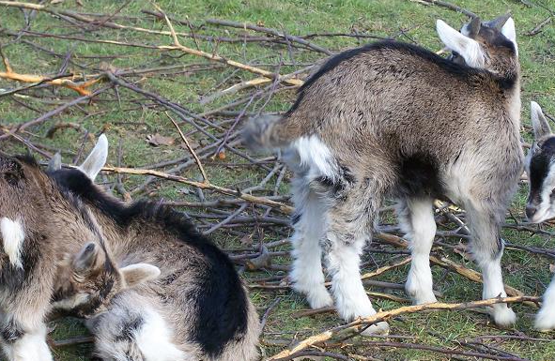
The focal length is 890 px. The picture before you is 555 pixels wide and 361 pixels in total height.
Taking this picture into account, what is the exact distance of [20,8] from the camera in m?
11.0

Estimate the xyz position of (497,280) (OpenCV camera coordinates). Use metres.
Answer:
(1.56, 0.71, 6.26)

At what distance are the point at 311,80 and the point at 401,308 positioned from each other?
1.66m

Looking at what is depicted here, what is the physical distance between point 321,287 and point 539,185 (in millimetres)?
1688

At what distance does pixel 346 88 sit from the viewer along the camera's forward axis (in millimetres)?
5872

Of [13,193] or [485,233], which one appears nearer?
[13,193]

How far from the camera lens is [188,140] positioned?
851 centimetres

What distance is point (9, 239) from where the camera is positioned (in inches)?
194

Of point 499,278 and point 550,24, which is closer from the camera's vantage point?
point 499,278

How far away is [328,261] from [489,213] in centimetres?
120

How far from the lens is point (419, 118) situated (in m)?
5.86

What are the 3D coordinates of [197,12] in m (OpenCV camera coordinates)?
(-0.98, -2.06, 11.04)

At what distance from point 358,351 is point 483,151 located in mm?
1607

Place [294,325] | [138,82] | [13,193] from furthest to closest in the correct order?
[138,82]
[294,325]
[13,193]

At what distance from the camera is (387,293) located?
263 inches

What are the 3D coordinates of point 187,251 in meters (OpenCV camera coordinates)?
(-0.58, 0.46, 5.72)

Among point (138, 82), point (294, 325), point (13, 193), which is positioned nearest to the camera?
point (13, 193)

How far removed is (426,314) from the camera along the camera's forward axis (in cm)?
624

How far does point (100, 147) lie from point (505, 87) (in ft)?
9.37

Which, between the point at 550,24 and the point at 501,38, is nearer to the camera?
the point at 501,38

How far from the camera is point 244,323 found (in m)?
5.51

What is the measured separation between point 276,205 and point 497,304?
1937mm

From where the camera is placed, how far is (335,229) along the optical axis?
19.3 ft
